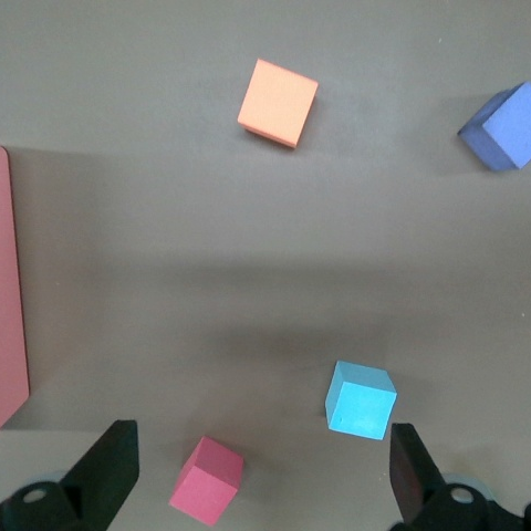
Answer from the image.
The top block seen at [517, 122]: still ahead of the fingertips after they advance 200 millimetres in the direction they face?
Yes.
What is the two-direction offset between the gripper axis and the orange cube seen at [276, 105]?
Move 6 millimetres left and 193 millimetres up.
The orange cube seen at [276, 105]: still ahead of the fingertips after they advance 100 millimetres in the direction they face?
Yes.
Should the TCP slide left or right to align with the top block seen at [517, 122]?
From what I can see, right.
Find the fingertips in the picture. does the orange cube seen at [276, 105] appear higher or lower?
In the picture, the orange cube seen at [276, 105] appears higher than the fingertips.
